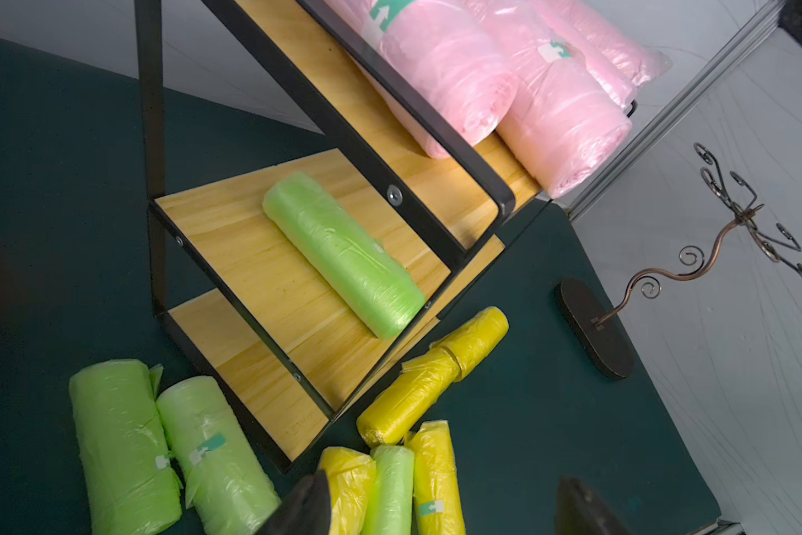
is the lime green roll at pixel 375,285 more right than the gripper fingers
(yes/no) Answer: No.
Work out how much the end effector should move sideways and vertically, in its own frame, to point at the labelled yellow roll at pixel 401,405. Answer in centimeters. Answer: left by 5, down by 22
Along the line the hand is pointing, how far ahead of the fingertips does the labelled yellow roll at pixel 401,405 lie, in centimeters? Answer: 26
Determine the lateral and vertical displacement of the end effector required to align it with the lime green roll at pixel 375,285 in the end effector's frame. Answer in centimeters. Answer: left by 5, down by 4
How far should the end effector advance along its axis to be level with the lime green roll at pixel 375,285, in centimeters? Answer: 19
